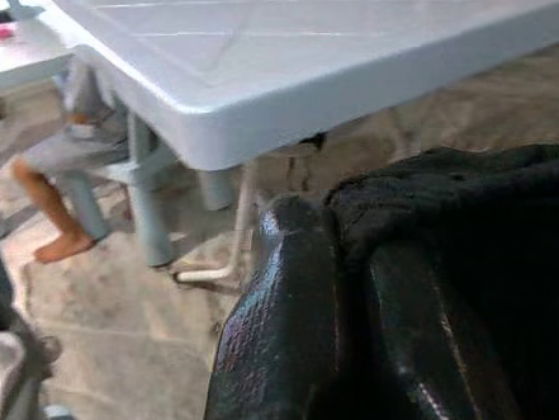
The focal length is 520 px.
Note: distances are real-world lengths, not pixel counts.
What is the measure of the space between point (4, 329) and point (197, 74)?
0.783 ft

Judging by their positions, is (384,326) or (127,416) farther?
(127,416)

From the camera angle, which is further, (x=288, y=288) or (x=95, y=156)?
(x=95, y=156)

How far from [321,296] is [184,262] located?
1240mm

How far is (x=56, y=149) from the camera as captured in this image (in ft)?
3.79

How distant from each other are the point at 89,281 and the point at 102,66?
871 millimetres

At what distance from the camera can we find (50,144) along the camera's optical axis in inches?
46.03

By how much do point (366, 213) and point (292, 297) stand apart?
0.074ft

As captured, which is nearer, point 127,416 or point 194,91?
point 194,91

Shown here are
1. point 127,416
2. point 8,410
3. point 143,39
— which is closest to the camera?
point 8,410

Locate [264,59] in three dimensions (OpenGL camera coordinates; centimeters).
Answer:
(-1.1, 11.5, -38.9)

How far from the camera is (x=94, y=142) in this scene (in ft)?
3.73

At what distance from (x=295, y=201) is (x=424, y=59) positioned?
344mm

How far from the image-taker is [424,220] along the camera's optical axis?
0.08 m

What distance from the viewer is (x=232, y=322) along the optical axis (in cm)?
6.7

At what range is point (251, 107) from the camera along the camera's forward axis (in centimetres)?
33.2

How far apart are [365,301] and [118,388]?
105.4 centimetres

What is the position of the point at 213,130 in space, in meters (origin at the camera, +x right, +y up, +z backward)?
(-0.041, 0.051, -0.327)

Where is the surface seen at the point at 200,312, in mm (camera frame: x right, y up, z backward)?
(-169, -221, -1141)

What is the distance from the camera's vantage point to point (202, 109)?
323mm

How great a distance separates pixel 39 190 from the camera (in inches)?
48.20

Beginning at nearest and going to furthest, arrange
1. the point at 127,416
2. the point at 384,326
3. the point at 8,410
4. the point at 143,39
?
1. the point at 384,326
2. the point at 8,410
3. the point at 143,39
4. the point at 127,416

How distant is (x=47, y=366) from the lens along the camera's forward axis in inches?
15.91
